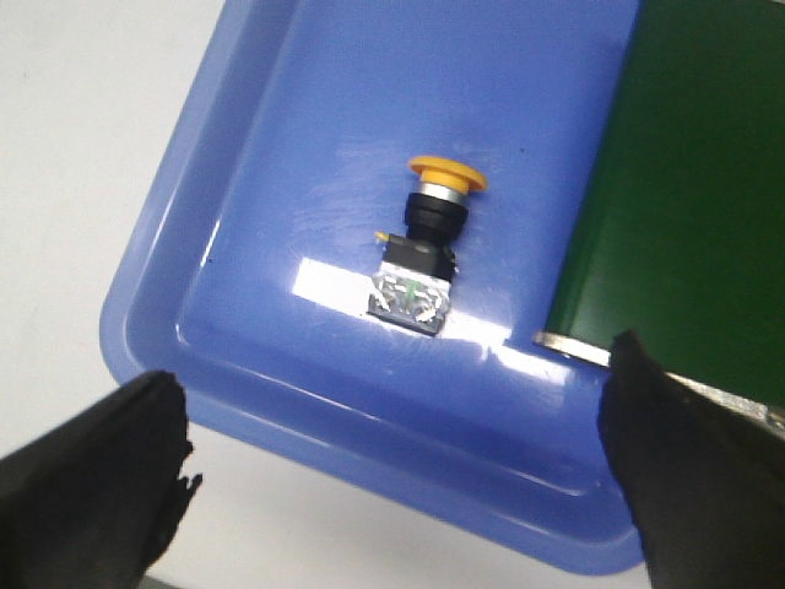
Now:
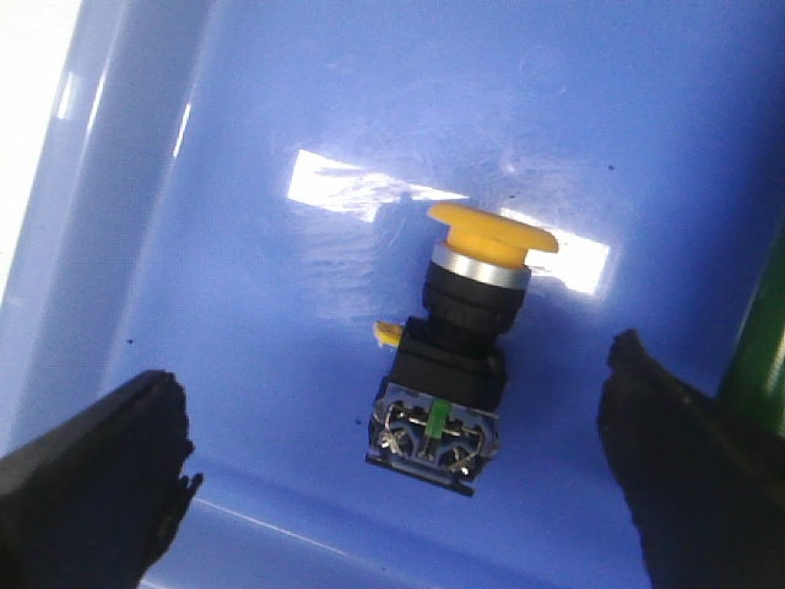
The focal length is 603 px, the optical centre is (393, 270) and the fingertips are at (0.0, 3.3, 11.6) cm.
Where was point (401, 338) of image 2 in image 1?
[390, 236]
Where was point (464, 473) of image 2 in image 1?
[429, 321]
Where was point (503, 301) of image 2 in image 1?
[454, 211]
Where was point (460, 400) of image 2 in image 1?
[426, 272]
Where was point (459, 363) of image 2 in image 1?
[425, 249]
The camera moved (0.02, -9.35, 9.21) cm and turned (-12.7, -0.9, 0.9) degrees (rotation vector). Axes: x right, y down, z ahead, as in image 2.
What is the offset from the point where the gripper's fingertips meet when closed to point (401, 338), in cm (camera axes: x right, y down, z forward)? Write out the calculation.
In image 1: (390, 236)
Lens distortion: small
Without the rotation = (390, 236) rotated by (12.7, 0.9, -0.9) degrees = (398, 98)
Disparity in y = 98 - 338 = -240 px
Pixels from centre = 98 - 270 = -172 px
Depth = (focal length × move down - pixels from centre × move ahead) / disparity = (603 × (-9.35) - (-172) × 9.21) / (-240) = (-5638.05 - (-1584.12)) / (-240) = -4053.93 / (-240) = 16.9 cm
Right of the camera = (x - centre x) × depth / focal length = (401 - 393) × 16.9 / 603 = 0.2 cm
Down from the camera = (y - centre y) × depth / focal length = (338 - 270) × 16.9 / 603 = 1.9 cm
Offset = (right, down, depth) - fingertips = (0.2, 1.9, 16.9) - (0.0, 3.3, 11.6) = (0.2, -1.4, 5.3) cm
Would closing now pinch that exact spot? no
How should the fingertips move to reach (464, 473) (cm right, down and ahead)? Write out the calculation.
In image 1: (429, 321)
Lens distortion: small
Without the rotation = (429, 321) rotated by (12.7, 0.9, -0.9) degrees = (439, 186)
Disparity in y = 186 - 473 = -287 px
Pixels from centre = 186 - 270 = -84 px
Depth = (focal length × move down - pixels from centre × move ahead) / disparity = (603 × (-9.35) - (-84) × 9.21) / (-287) = (-5638.05 - (-773.64)) / (-287) = -4864.41 / (-287) = 16.9 cm
Right of the camera = (x - centre x) × depth / focal length = (464 - 393) × 16.9 / 603 = 2.0 cm
Down from the camera = (y - centre y) × depth / focal length = (473 - 270) × 16.9 / 603 = 5.7 cm
Offset = (right, down, depth) - fingertips = (2.0, 5.7, 16.9) - (0.0, 3.3, 11.6) = (2.0, 2.4, 5.3) cm
Would closing now pinch that exact spot? no
